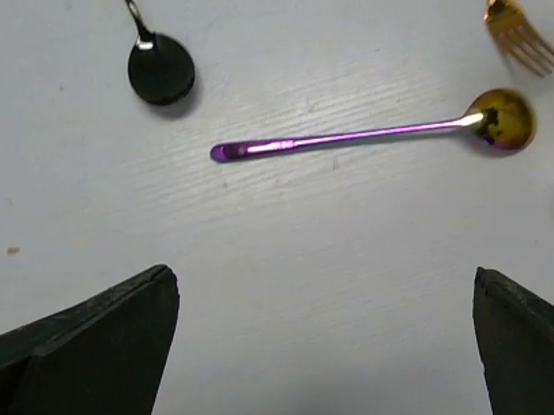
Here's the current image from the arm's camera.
How far are you from the black spoon at pixel (x=159, y=61)? Measure from the fingertips. I need it in centimeters. Roughly is fine.

The gap is 22 centimeters.

Is the gripper currently to the right of the gold fork at pixel (x=511, y=30), so that it must move left?

no

How far to go forward till I'm level with the gold fork at pixel (x=511, y=30) in centimeters? Roughly is fine.

Still 23 centimeters.

if the hand moves 34 centimeters straight ahead, does it still fall short of the gold-bowled purple-handled spoon at pixel (x=498, y=116)

no

How far left or right should I steer the arm to line up with the gold-bowled purple-handled spoon at pixel (x=498, y=116) in centimeters? Roughly is fine.

10 centimeters right, approximately.

